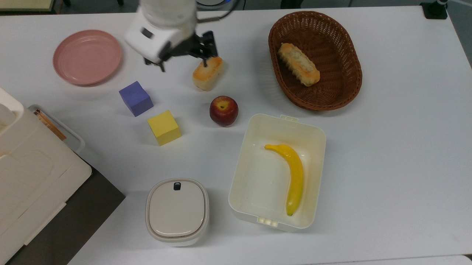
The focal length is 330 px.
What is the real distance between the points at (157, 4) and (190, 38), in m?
0.123
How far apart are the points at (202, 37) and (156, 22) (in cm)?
14.2
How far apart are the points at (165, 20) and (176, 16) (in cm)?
1.8
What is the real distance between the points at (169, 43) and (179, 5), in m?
0.075
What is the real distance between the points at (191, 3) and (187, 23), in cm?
3.2
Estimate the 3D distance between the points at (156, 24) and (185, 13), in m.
0.049
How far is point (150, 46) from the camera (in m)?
0.522
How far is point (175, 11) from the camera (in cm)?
49.2
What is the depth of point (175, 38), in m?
0.542
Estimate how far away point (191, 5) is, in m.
0.511
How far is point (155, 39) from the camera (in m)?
0.521
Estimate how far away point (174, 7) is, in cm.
48.1
